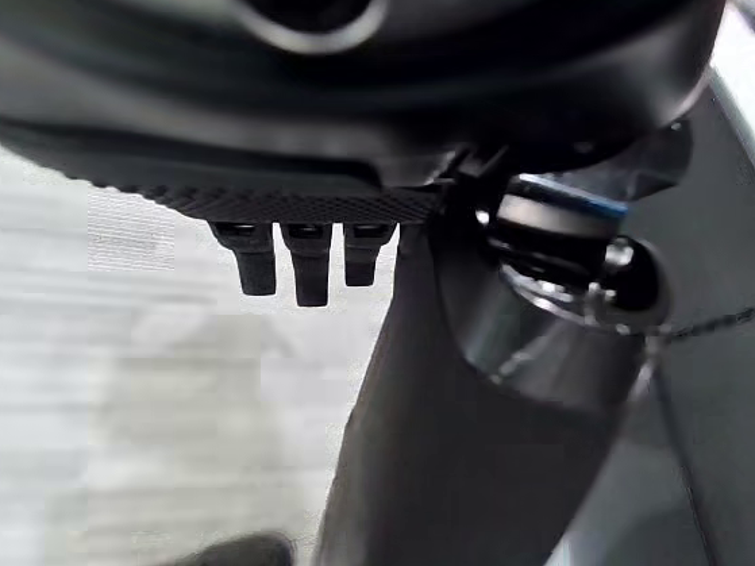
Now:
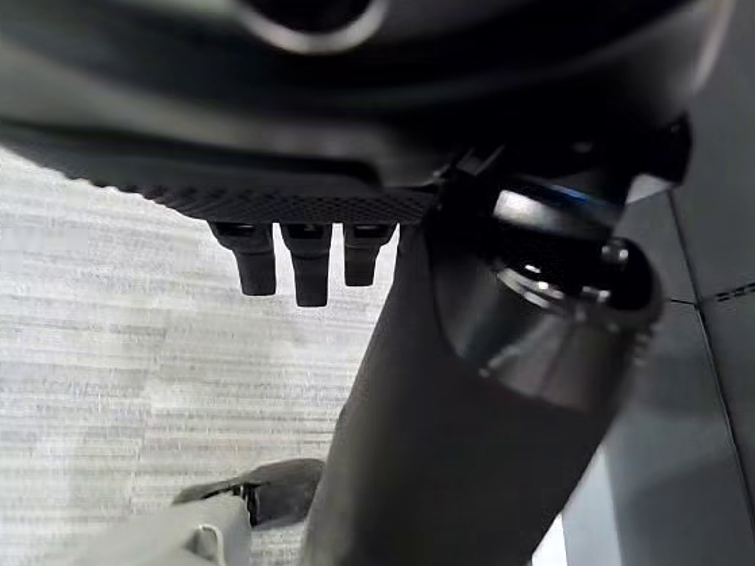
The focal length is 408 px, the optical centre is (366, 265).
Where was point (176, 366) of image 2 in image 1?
[125, 445]
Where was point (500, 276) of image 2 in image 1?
moved
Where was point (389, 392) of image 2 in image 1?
on the gripper
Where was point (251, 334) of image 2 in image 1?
[206, 405]
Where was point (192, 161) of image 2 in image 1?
on the gripper
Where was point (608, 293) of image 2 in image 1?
on the gripper
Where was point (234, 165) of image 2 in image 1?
on the gripper
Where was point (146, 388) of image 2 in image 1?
[93, 471]
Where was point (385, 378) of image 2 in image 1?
on the gripper
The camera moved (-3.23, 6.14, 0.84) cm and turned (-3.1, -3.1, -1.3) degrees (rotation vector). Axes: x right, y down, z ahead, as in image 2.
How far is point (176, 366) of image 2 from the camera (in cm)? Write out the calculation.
Match in image 1: (125, 445)
Lens distortion: small
Without the rotation = (125, 445) rotated by (3.1, 3.1, 1.3) degrees = (155, 409)
Disparity in y = 409 - 366 = 43 px
Pixels from centre = 409 - 265 = 144 px
Depth = (focal length * move down - pixels from centre * move ahead) / disparity = (408 * 6.14 - 144 * 0.84) / 43 = (2505.12 - 120.96) / 43 = 2384.16 / 43 = 55.4 cm
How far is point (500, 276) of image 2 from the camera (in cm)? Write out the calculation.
Match in image 1: it moved, so can't triangulate
Depth by eye ~ 6.7 cm
